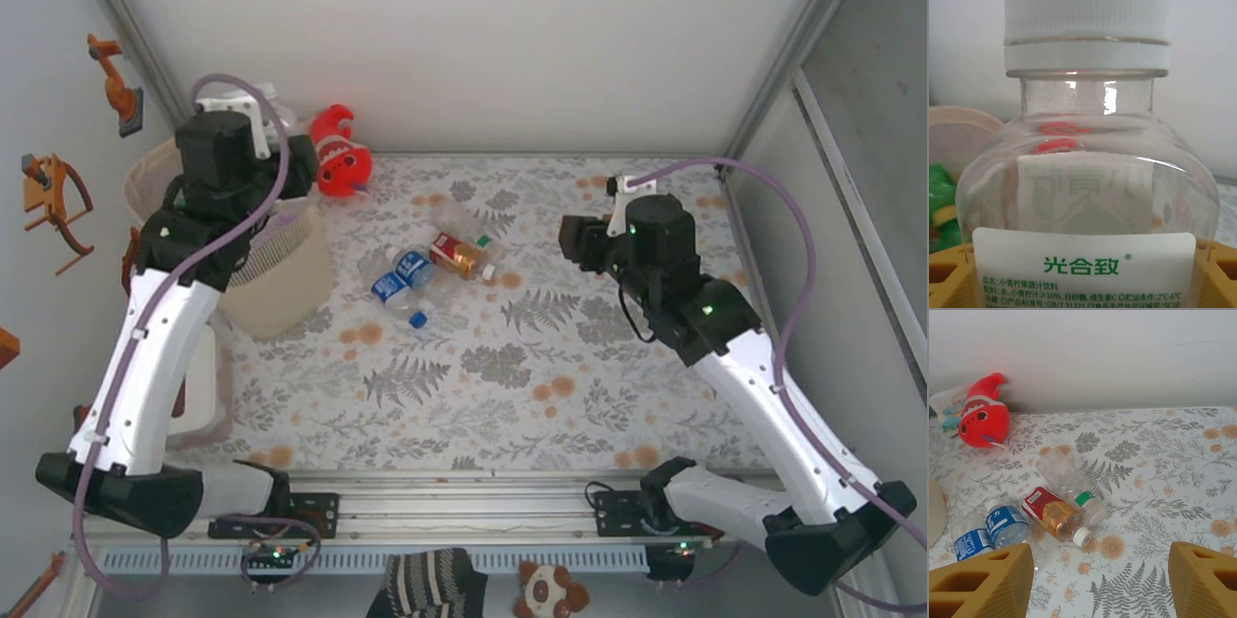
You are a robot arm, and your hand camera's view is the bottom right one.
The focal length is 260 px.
20 inches forward along the gripper axis — would that still leave it short of the red-labelled bottle located at [1049, 511]?
No.

Lateral shift needed to align the end effector with the red-labelled bottle located at [1049, 511]?
3.3 inches to the left.

